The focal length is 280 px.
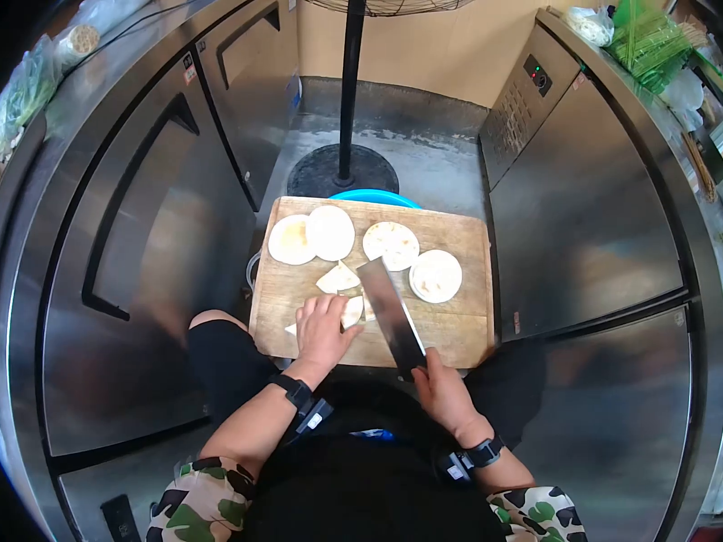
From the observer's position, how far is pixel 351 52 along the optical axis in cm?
48.4

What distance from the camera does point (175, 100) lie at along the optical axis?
0.913 ft

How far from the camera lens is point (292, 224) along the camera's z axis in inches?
20.45

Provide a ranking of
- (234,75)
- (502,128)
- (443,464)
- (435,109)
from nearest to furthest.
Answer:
(443,464)
(234,75)
(502,128)
(435,109)

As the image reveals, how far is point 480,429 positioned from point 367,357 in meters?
0.24

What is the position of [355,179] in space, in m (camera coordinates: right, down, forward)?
(-0.026, -0.336, 0.991)

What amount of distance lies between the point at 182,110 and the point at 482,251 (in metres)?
0.65

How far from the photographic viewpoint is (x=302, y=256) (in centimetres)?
52.2

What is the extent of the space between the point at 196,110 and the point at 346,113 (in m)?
0.45

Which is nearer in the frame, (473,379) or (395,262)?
(473,379)

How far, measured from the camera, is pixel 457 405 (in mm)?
325

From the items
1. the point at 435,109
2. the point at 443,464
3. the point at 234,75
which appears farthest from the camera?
the point at 435,109

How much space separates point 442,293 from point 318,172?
2.366 ft

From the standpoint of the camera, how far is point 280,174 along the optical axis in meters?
1.03

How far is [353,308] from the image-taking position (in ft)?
1.64

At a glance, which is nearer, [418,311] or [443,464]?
[443,464]

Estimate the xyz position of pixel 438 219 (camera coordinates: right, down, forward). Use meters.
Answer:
(0.170, -0.114, 0.595)

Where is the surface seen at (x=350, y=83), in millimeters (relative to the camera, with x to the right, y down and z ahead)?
(-36, -464, 574)

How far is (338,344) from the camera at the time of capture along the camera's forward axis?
43.0 cm

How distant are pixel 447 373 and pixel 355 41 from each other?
0.68 m

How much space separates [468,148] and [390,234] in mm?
966

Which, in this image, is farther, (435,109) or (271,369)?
(435,109)

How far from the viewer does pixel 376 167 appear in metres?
1.06
